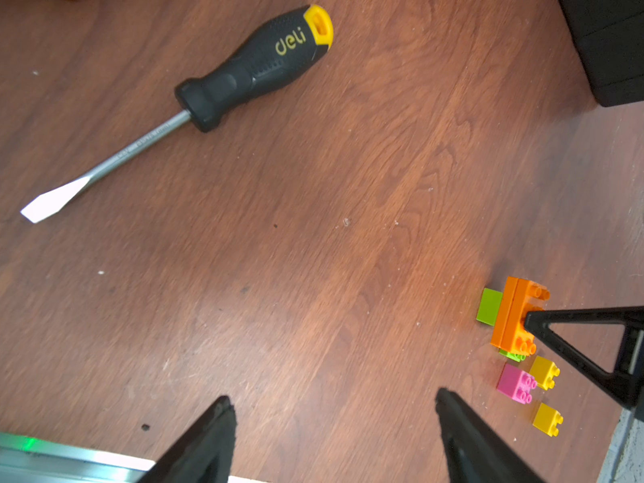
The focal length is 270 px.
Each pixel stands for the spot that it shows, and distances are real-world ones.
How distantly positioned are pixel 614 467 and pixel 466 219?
69.9 cm

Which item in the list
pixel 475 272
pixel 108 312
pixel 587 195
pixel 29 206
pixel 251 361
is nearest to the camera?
pixel 29 206

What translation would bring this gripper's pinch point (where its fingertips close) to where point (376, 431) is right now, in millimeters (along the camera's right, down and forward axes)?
(40, 100, 131)

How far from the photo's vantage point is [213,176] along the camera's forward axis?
0.506 ft

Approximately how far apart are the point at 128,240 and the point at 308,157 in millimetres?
107

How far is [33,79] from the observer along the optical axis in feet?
0.402

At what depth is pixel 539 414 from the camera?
0.335m

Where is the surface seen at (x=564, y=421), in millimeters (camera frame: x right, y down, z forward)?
(364, 252, 376)

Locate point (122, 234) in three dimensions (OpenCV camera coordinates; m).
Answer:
(-0.098, -0.003, 0.141)

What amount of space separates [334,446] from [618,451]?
0.718 metres

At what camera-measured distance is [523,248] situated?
28.6 cm

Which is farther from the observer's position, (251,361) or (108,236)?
(251,361)

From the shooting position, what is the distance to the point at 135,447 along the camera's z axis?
154mm

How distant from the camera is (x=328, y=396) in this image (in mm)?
202

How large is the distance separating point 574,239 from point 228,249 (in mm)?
427

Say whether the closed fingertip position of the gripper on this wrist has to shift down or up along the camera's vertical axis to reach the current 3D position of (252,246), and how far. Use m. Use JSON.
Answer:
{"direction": "up", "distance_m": 0.049}

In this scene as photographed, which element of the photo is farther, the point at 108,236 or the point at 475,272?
the point at 475,272

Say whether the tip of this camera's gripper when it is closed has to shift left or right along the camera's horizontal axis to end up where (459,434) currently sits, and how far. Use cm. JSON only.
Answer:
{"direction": "right", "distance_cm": 3.4}

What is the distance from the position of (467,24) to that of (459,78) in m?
0.042

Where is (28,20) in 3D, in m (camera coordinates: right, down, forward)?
(-0.119, -0.084, 0.120)

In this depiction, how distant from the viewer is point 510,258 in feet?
0.912

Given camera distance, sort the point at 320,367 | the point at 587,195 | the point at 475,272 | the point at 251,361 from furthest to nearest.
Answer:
the point at 587,195
the point at 475,272
the point at 320,367
the point at 251,361

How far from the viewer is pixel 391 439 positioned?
9.18 inches

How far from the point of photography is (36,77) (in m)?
0.123

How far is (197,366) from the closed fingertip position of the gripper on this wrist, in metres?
0.104

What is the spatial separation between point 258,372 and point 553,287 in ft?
1.200

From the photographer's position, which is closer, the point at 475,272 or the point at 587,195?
the point at 475,272
